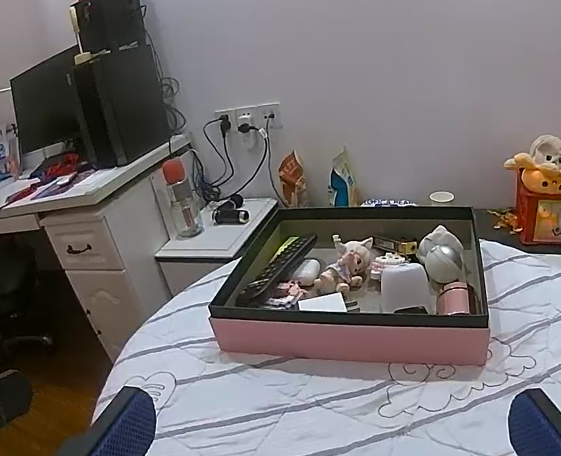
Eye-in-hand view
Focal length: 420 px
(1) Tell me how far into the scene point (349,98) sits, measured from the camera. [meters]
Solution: 1.32 m
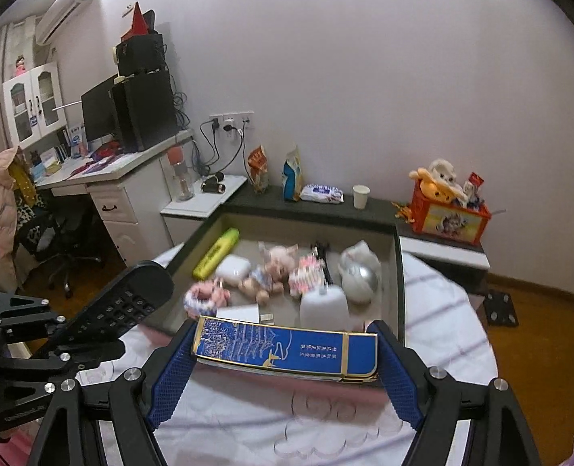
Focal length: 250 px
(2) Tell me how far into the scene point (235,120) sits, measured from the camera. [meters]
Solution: 1.13 m
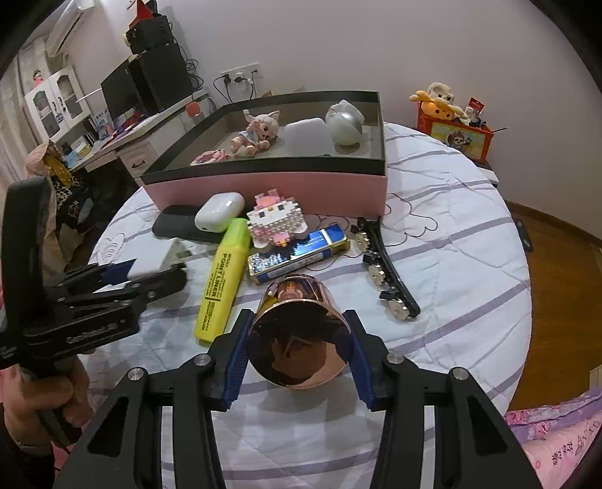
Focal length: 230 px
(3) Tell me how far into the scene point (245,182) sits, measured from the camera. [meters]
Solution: 0.20 m
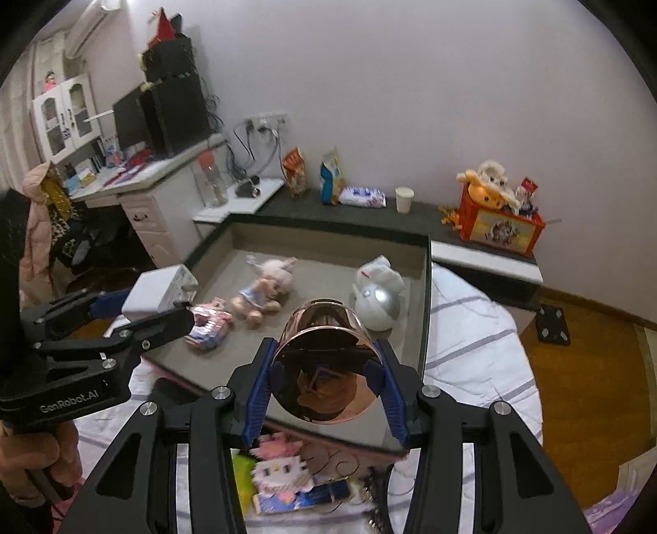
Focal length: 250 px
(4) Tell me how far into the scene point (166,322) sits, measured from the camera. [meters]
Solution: 0.12 m
